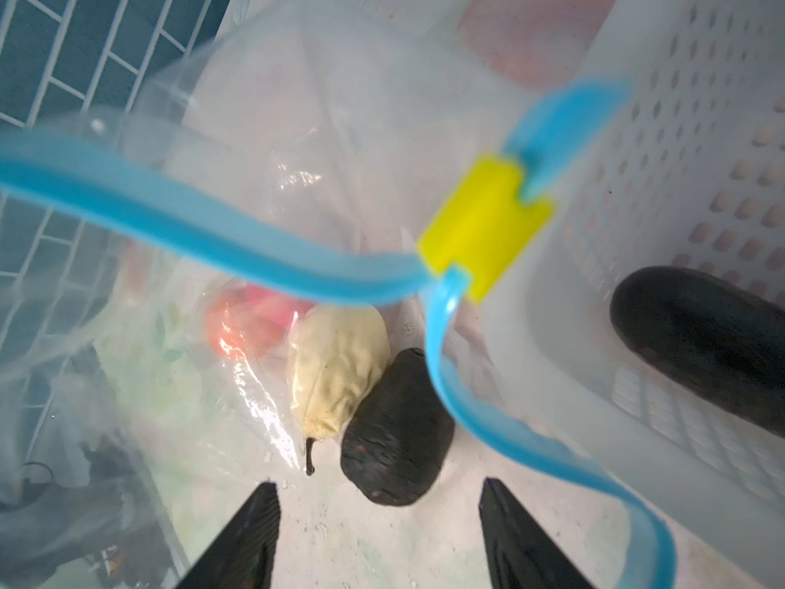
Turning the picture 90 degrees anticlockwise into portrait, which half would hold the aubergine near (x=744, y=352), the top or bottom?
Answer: top
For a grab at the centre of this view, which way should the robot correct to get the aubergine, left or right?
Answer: right
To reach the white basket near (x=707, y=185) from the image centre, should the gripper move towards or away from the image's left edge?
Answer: away from
